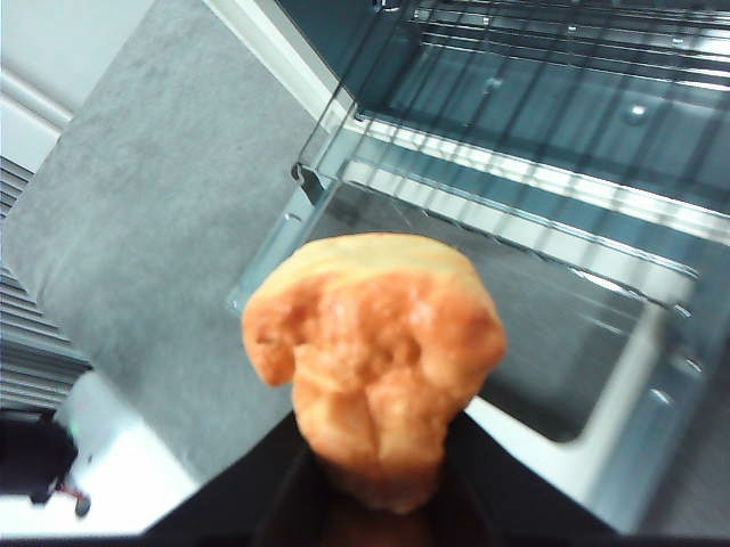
Find the depth of the surface at (72, 100). Tell me briefly.
The depth at the surface at (72, 100) is 134.5 cm.
Can you tell how far the surface at (584, 239) is from the camera? Answer in a sentence.
In this image, the depth of the surface at (584, 239) is roughly 30.7 cm.
How far is the surface at (61, 23) away from the surface at (153, 98)? Answer in a sentence.
Taking depth into account, the surface at (61, 23) and the surface at (153, 98) are 87.7 cm apart.
If I drew a straight line from the surface at (558, 373) to the surface at (347, 206), how long would it be? Answer in a sentence.
distance from the surface at (558, 373) to the surface at (347, 206) is roughly 21.1 cm
